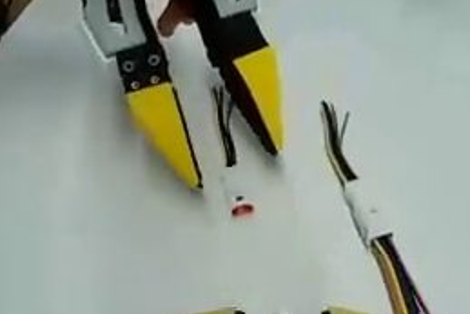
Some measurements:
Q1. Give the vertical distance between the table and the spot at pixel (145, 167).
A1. 0.0cm

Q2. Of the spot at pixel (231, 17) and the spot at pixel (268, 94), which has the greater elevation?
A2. the spot at pixel (231, 17)

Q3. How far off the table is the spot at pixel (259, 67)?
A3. 4.6cm

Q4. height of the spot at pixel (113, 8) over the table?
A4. 7.6cm

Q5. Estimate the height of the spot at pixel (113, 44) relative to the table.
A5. 6.3cm

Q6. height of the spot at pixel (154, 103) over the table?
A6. 4.3cm

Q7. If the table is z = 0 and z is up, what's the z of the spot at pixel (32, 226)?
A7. 0.0cm

